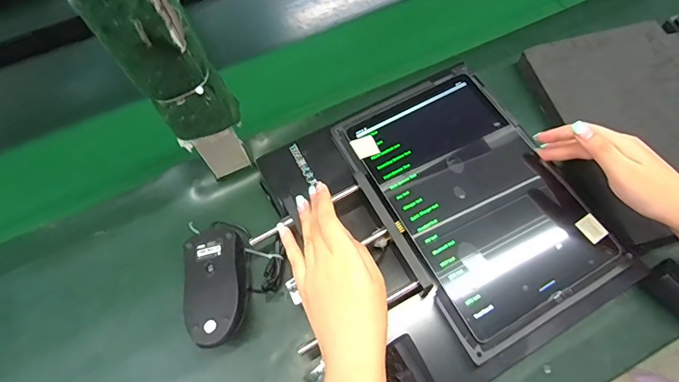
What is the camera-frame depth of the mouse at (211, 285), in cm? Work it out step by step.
Opposite edges: (216, 224), (216, 346)
Real span across the view ~ 12.1 cm
Span in the image = 346 - 224 = 122 px
Focal length ~ 410 px
Distance from the camera = focal length * real span / span in the image = 410 * 12.1 / 122 = 40.7 cm
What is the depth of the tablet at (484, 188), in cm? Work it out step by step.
Opposite edges: (408, 98), (556, 302)
Real span across the view ~ 26.2 cm
Span in the image = sqrt((556 - 408)**2 + (302 - 98)**2) = 252 px
Distance from the camera = focal length * real span / span in the image = 410 * 26.2 / 252 = 42.6 cm
